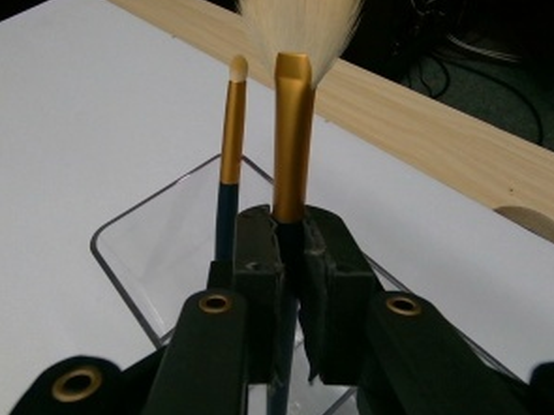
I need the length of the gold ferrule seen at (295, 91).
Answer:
37mm
